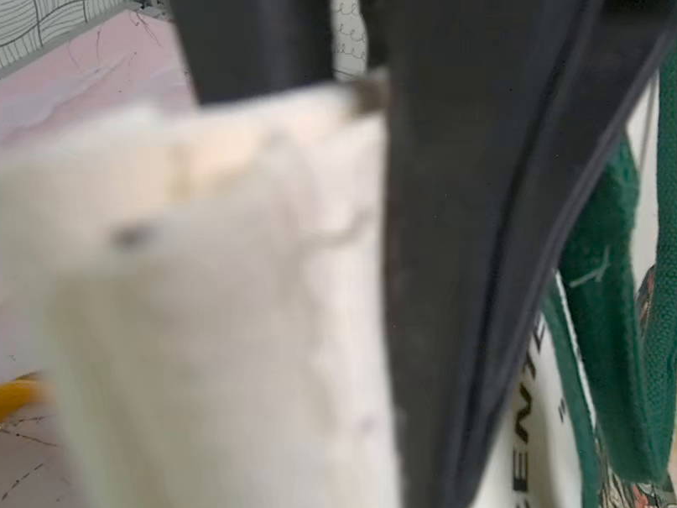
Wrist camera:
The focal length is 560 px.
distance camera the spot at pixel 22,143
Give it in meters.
0.561 meters.

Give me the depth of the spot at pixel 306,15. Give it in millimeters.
Close to 49 millimeters.

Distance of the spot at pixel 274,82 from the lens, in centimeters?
4.8 centimeters or so.

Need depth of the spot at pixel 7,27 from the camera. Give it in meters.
The spot at pixel 7,27 sits about 0.660 meters away.

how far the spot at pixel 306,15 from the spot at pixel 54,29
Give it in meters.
About 0.764 meters apart.

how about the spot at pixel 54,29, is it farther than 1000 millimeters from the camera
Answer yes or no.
no

